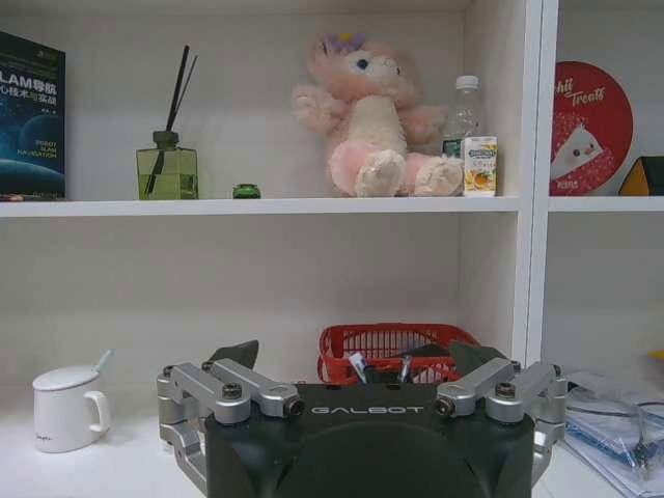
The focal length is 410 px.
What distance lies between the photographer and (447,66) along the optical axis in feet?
2.346

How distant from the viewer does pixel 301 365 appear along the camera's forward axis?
78.2cm

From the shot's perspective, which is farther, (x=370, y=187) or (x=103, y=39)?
(x=103, y=39)

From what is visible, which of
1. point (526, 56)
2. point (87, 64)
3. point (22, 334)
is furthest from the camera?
point (22, 334)

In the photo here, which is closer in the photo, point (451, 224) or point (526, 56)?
point (526, 56)

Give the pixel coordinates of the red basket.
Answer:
(389, 352)

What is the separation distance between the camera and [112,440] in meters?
0.598

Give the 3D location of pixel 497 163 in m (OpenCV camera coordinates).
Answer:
(0.229, -0.129, 0.570)

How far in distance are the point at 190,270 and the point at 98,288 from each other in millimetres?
181

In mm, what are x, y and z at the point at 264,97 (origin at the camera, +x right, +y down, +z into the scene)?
(-124, -281, 724)

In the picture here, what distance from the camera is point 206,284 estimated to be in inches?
30.09

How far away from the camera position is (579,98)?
0.651 m

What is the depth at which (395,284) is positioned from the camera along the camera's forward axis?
2.508ft

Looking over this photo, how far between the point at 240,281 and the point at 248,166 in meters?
0.212

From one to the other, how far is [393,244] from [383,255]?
2.8cm

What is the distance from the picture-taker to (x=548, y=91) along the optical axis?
1.571 ft

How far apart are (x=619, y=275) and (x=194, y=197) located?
2.585 ft

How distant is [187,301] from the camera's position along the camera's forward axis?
768 mm
